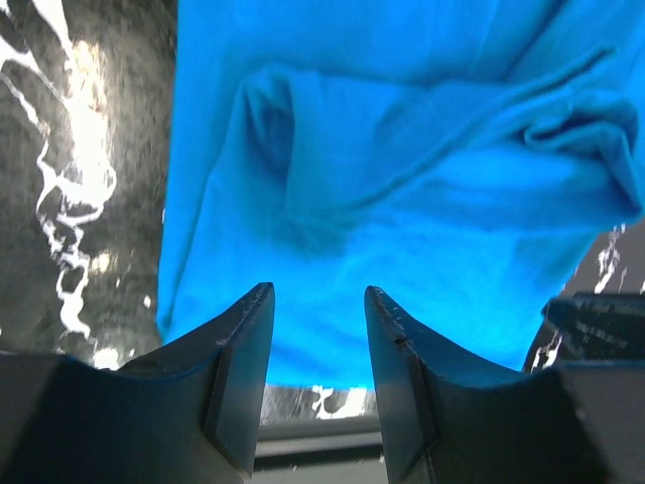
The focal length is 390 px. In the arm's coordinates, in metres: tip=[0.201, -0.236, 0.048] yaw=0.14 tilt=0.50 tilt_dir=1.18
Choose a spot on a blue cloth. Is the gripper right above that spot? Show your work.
Blue cloth: at (437, 151)
Where the gripper would land: (302, 261)
Error right in the picture ≈ 0.056 m
Error up in the picture ≈ 0.048 m
Picture right, in the arm's axes = (cos(yaw), sin(yaw)) = (cos(0.14), sin(0.14)) = (0.990, 0.140)
Picture up, in the arm's axes = (-sin(yaw), cos(yaw)) = (-0.140, 0.990)
Move = error right × picture right + error up × picture up = 0.056 × (0.990, 0.140) + 0.048 × (-0.140, 0.990) = (0.049, 0.055) m
Goal = tip + move = (0.201, -0.236) + (0.049, 0.055) = (0.250, -0.181) m
Length of the move = √(0.049² + 0.055²) = 0.074 m
Lined up (within 0.02 m)? 0.074 ≥ 0.02, so no
